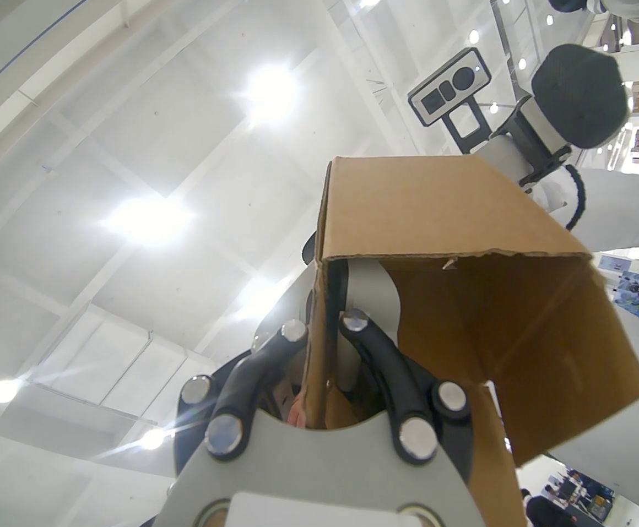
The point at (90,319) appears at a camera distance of 4527 millimetres.
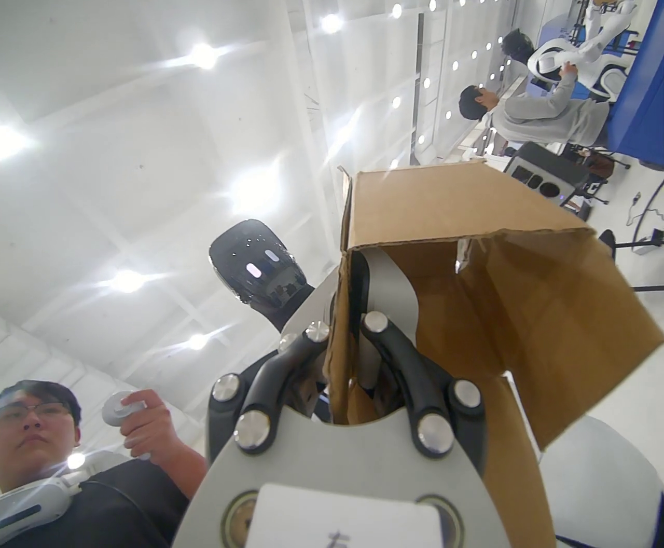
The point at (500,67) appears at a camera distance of 5845 millimetres.
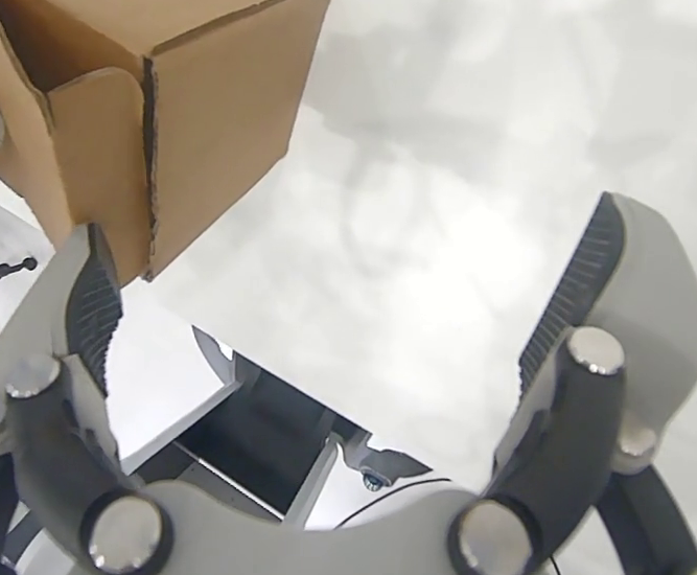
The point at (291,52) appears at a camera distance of 141 millimetres.
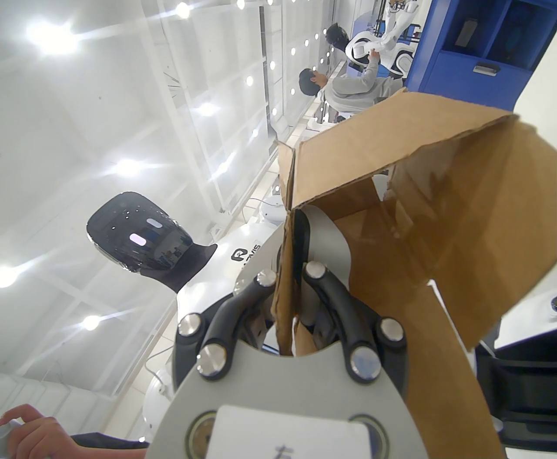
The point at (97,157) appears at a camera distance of 2661 millimetres.
